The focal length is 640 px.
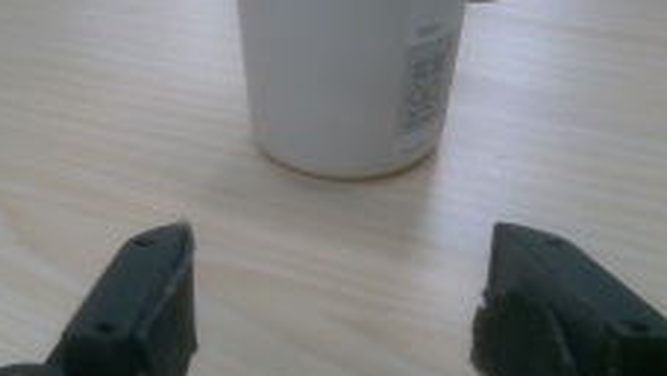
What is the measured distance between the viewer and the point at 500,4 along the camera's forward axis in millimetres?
343

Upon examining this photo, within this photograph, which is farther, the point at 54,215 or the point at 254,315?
the point at 54,215

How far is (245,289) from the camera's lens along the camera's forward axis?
17.6 centimetres

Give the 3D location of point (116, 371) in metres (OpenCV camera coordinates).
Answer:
(-0.024, 0.020, 0.067)

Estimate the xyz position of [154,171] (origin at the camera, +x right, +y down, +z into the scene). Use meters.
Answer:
(-0.063, -0.006, 0.220)

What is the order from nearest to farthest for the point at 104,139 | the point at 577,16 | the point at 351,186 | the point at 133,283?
the point at 133,283, the point at 351,186, the point at 104,139, the point at 577,16

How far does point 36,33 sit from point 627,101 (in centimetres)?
27.2

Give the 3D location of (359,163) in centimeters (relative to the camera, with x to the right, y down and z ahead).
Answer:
(0.8, -0.8, 20.9)

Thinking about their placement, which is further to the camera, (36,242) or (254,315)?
(36,242)

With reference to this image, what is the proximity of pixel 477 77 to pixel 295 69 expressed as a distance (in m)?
0.112

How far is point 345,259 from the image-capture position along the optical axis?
0.186 meters

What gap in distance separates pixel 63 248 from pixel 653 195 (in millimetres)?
187

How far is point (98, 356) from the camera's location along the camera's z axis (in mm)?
66

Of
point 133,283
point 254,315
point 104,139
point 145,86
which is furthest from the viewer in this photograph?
point 145,86

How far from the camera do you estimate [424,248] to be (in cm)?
19.2

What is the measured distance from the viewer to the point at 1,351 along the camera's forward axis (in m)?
0.155

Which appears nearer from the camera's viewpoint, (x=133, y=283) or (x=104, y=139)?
(x=133, y=283)

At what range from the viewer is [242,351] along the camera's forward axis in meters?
0.159

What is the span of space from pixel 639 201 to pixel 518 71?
9.1 cm

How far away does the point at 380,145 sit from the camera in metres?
0.207

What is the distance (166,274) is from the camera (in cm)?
8.3

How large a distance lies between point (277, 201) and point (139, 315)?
5.40 inches

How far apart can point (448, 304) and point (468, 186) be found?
2.15 inches
